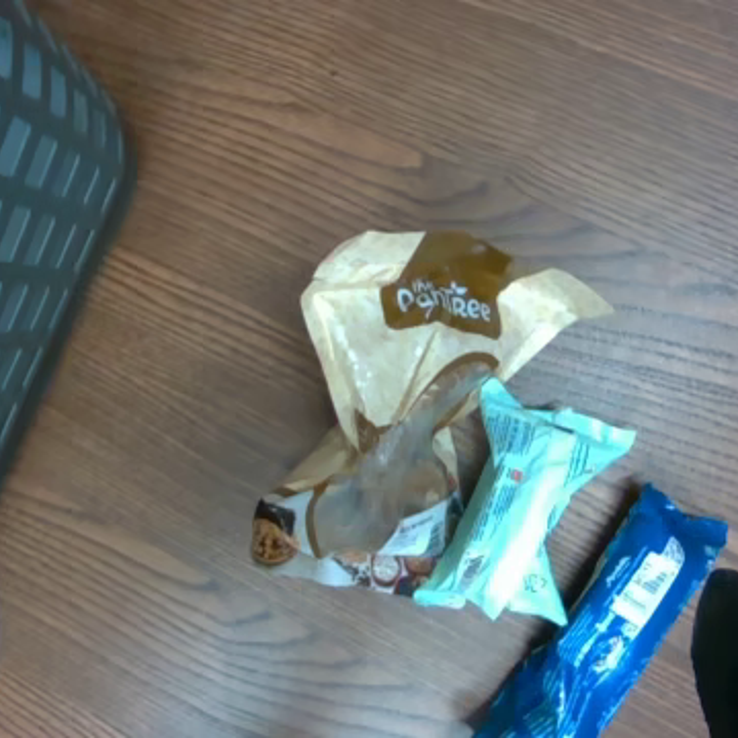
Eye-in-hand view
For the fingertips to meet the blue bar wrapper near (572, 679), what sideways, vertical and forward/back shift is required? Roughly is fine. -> 12 centimeters to the right, 22 centimeters down, 17 centimeters forward
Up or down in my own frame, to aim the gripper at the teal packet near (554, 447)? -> down
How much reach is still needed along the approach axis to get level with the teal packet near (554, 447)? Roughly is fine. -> approx. 21 centimeters
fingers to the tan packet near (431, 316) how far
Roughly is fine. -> approx. 23 centimeters
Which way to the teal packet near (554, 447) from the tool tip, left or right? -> right
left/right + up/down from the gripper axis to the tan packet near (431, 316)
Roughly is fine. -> 4 centimeters to the right, 4 centimeters down
